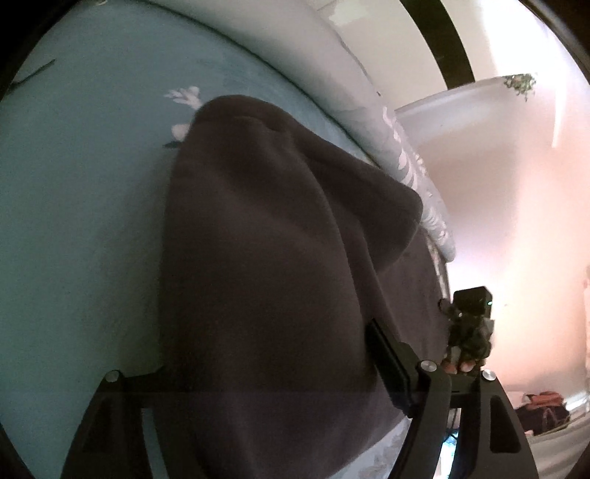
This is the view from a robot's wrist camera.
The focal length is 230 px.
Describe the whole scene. A dark, plain piece of fabric lies bunched up on a teal surface with pale floral patterns, seen through a wide-angle lens. Black gripper parts reach in from the bottom edge, and another black device is visible at the right. Pale walls and a light ceiling area fill the upper right.
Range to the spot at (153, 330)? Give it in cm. 8.6
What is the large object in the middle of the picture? A dark piece of fabric
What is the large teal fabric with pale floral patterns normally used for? It is normally used as bedding to cover a bed.
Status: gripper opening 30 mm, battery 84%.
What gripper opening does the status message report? 30 mm
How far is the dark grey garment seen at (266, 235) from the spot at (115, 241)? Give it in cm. 7.3
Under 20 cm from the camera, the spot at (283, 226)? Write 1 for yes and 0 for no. 1
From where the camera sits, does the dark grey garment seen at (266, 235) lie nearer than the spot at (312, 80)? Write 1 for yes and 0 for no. 1
